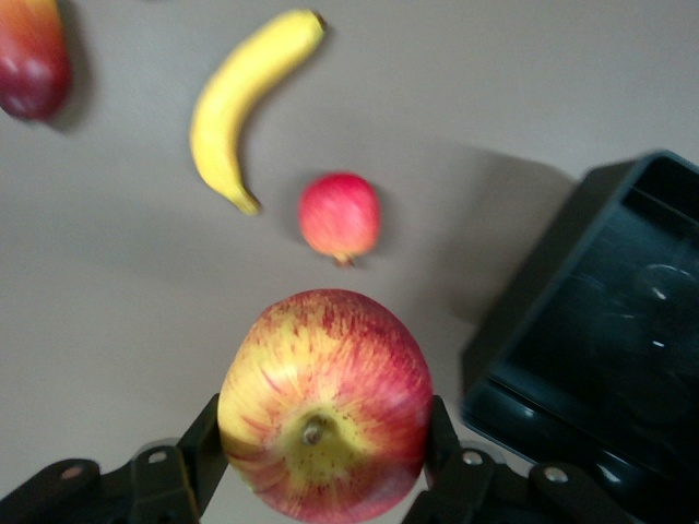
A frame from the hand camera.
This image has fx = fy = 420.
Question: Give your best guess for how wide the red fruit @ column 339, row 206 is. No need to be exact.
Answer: About 0.07m.

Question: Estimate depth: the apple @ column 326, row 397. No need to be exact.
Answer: About 0.12m.

